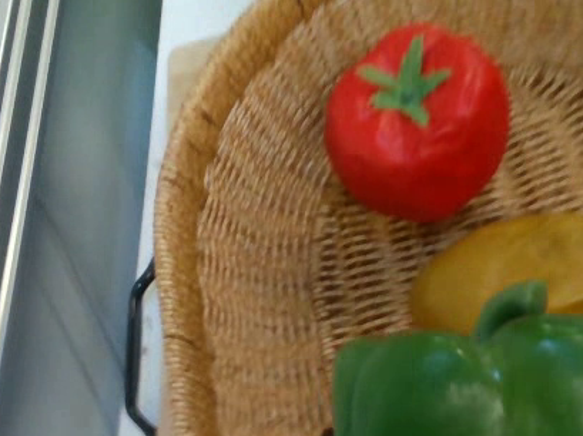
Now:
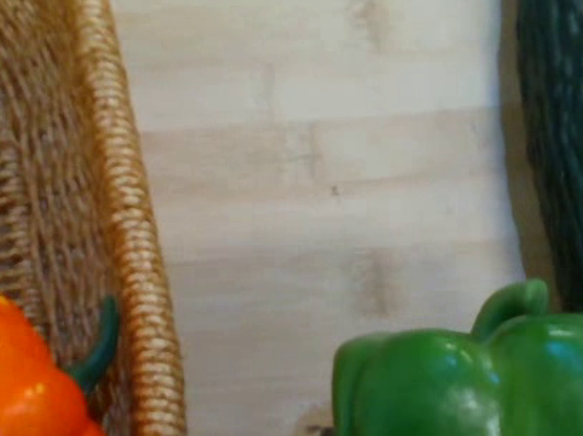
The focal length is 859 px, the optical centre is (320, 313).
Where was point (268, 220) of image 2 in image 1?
out of view
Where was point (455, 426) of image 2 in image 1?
moved
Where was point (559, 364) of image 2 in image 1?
moved
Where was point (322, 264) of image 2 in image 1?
out of view
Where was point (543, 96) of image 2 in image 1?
out of view
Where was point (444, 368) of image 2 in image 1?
moved
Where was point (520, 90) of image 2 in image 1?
out of view
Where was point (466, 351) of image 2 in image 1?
moved
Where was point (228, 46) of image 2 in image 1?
out of view
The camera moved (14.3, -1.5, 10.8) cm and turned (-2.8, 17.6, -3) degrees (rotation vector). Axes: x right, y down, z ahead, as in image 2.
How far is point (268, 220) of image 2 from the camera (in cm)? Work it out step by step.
Same point in image 1: out of view, so can't triangulate
Depth by eye ≈ 28.2 cm
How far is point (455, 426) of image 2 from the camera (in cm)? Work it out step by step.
Same point in image 1: it moved, so can't triangulate
Depth by eye ≈ 14.2 cm
